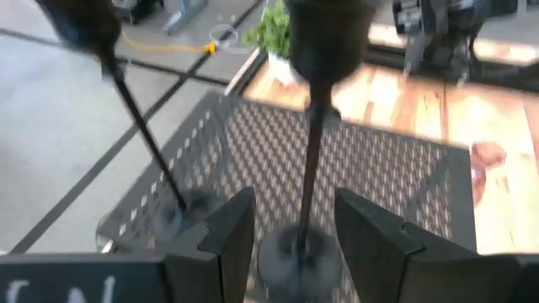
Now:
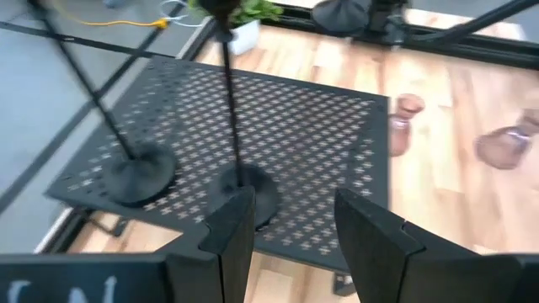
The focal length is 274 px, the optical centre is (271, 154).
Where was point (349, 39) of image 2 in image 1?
[407, 71]
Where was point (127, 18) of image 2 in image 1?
[180, 43]
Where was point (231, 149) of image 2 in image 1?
[284, 196]
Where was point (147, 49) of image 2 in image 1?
[197, 71]
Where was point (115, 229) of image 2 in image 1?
hidden
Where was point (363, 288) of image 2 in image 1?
on the gripper
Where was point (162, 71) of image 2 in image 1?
[216, 106]
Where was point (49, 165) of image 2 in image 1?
[99, 177]
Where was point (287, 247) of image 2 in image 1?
out of view
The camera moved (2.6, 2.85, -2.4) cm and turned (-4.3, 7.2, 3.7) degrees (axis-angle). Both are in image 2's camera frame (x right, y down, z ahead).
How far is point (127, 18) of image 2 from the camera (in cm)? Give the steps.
In image 1: (180, 43)
Lens distortion: small
Corrected for the turn = (180, 43) rotated by (4.3, -7.2, -3.7) degrees = (127, 19)
Shift in y = 19 - 18 = 1 px, too small to triangulate
Depth ≈ 211.7 cm
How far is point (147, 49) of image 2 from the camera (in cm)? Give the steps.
In image 1: (197, 71)
Lens distortion: small
Corrected for the turn = (197, 71) rotated by (4.3, -7.2, -3.7) degrees = (150, 50)
Shift in x = 150 - 147 = 3 px, too small to triangulate
Depth ≈ 191.5 cm
